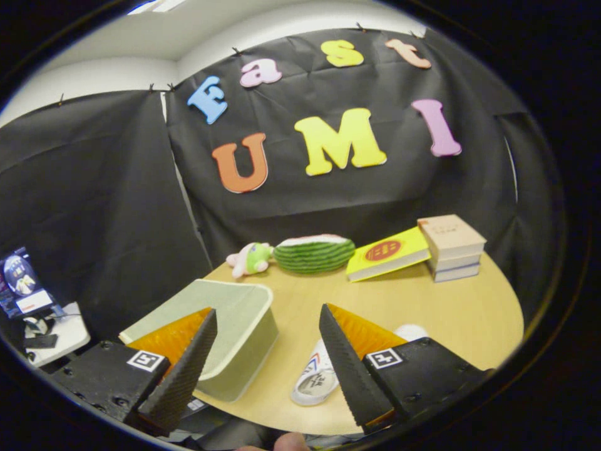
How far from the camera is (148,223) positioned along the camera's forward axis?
0.922 meters

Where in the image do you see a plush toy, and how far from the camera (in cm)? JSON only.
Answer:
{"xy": [251, 257], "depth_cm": 76.7}

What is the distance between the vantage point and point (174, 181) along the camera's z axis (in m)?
1.080

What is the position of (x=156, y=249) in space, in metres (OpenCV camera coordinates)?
(-0.798, 0.150, 0.936)

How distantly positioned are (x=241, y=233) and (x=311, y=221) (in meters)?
0.402

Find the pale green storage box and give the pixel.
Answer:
(230, 332)

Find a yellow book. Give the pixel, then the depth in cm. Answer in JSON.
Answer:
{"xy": [386, 254], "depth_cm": 61.5}

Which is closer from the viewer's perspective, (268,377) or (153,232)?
(268,377)

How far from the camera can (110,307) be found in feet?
2.080

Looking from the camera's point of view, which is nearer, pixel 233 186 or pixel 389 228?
pixel 389 228

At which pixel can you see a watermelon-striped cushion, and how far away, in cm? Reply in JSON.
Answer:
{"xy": [314, 253], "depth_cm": 67.8}

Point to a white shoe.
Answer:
(314, 379)

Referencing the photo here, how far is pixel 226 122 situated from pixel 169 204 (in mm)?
652

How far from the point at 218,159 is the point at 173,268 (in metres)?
0.773

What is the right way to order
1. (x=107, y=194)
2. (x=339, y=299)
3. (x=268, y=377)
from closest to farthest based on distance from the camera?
(x=268, y=377)
(x=339, y=299)
(x=107, y=194)

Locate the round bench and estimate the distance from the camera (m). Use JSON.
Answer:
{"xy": [424, 300], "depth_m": 0.435}

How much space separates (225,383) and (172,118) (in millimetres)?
1636

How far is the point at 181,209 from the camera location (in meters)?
1.099

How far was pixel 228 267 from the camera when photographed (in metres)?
0.935

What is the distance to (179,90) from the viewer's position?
1.006 meters

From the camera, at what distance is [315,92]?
811 millimetres

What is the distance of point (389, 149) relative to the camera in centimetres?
79.2

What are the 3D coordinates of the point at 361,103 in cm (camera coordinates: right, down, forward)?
(31.1, -64.4, 76.7)
